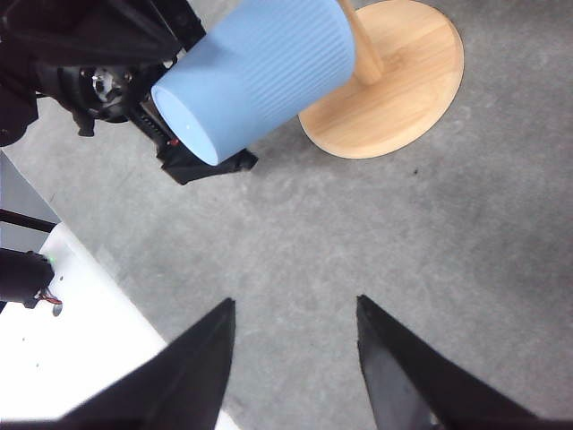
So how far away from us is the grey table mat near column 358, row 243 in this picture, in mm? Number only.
330
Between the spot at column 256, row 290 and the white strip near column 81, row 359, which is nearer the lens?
spot at column 256, row 290
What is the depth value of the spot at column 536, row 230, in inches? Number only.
10.7
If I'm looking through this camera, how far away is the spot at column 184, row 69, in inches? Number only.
8.5
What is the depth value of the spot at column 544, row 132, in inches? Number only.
11.2
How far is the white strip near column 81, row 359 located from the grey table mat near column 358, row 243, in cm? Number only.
34.1
